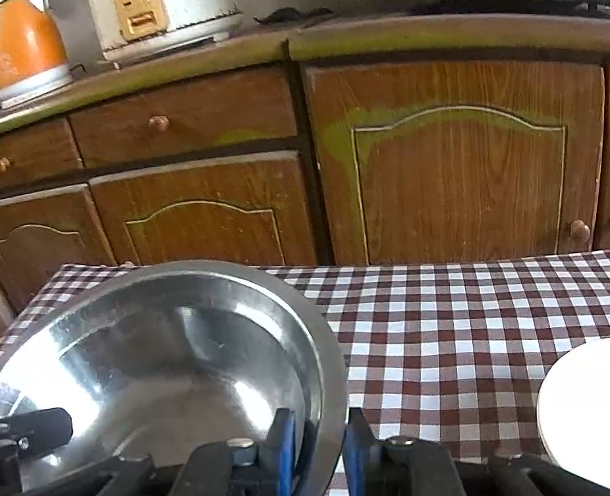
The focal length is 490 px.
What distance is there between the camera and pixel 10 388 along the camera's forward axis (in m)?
0.17

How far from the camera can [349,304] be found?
1.611 feet

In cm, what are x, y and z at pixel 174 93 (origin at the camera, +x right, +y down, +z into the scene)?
(-18.1, -21.9, 64.4)

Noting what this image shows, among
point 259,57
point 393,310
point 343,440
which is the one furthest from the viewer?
point 259,57

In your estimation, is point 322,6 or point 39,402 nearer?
point 39,402

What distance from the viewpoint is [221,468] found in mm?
79

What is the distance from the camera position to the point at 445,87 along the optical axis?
54.4 cm

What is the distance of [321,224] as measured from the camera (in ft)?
2.36

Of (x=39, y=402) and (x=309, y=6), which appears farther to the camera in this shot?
(x=309, y=6)

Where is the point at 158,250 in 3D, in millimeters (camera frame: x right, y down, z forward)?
(-243, 1, 790)

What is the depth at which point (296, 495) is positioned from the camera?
112 millimetres

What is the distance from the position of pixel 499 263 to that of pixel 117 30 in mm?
681

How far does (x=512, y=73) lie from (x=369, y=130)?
0.19 m

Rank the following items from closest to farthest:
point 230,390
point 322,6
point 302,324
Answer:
point 302,324
point 230,390
point 322,6

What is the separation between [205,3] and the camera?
723 millimetres

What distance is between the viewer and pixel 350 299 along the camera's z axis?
499 millimetres

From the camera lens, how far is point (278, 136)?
646 millimetres

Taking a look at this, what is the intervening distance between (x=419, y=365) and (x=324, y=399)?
0.29m

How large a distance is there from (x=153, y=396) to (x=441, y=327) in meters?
0.31

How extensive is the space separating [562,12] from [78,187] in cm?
78.7

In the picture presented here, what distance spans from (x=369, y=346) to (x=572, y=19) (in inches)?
17.66

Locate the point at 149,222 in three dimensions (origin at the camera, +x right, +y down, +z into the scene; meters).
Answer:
(-0.251, -0.045, 0.767)

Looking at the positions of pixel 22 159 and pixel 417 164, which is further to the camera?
pixel 22 159
